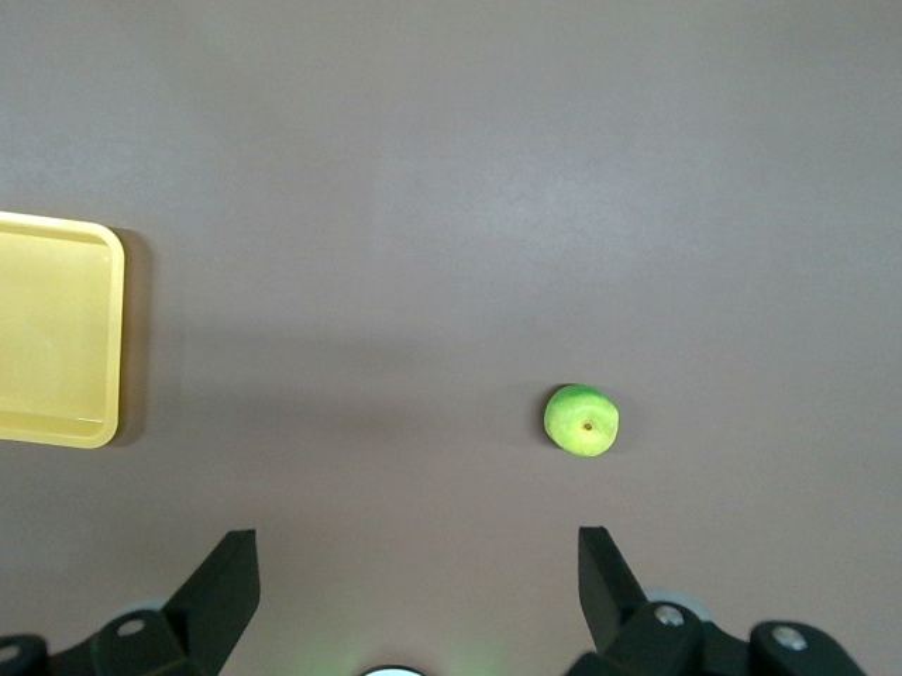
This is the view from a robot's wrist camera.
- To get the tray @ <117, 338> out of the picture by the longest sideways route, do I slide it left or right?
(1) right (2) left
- 1
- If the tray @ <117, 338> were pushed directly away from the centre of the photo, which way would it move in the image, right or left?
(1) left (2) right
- 1
